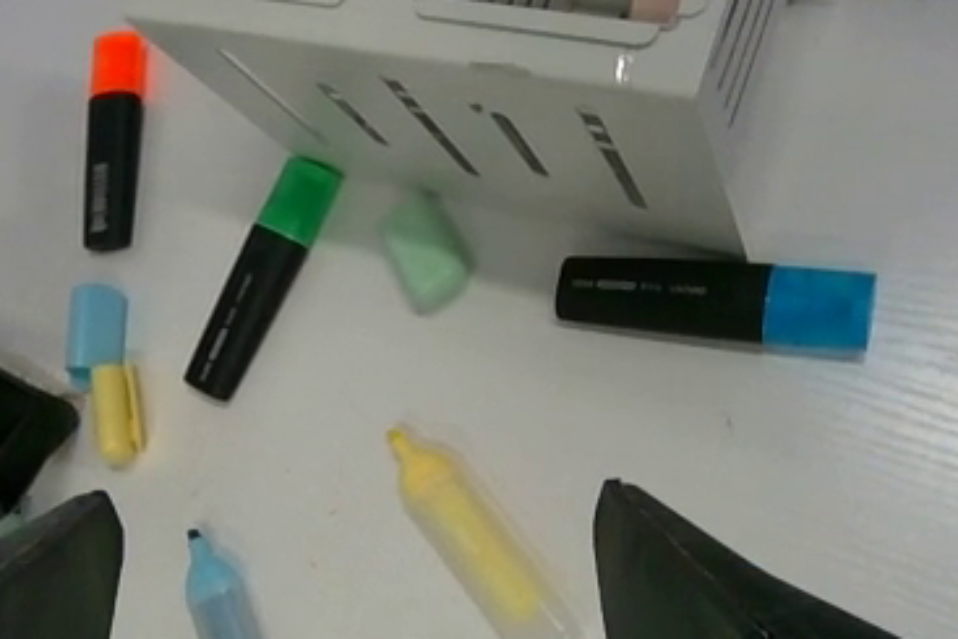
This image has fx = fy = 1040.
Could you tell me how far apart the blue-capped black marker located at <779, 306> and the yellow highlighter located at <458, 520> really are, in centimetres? 13.0 cm
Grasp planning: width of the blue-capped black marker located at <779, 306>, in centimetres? 2.6 cm
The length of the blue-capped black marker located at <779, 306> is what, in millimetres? 103 mm
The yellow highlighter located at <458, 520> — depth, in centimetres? 36.7 cm
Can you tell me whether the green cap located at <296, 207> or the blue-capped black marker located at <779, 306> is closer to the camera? The blue-capped black marker
